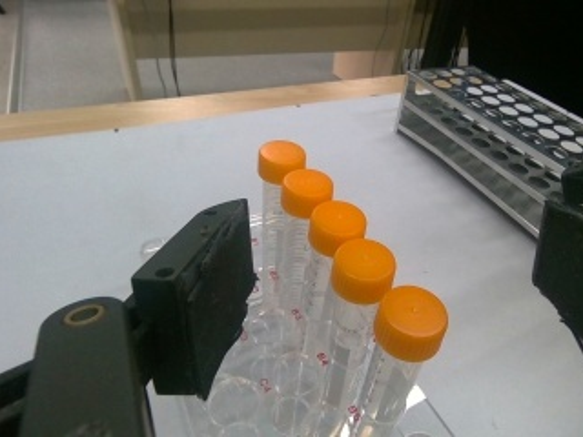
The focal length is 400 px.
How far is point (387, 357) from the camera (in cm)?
11.9
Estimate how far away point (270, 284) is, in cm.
17.9
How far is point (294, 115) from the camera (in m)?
0.463
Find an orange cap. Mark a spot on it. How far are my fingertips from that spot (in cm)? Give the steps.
Where the fingertips would meet: pixel (389, 241), depth ≈ 11.2 cm
Orange cap: pixel (410, 319), depth ≈ 11.2 cm
Forward = object depth - fingertip depth = 11.2 - 11.2 = 0.0 cm
Right of the fingertips ≈ 0.6 cm
Down from the fingertips ≈ 2.2 cm
Total distance = √(forward² + right² + down²) = √(0.0² + 0.6² + 2.2²) = 2.3 cm
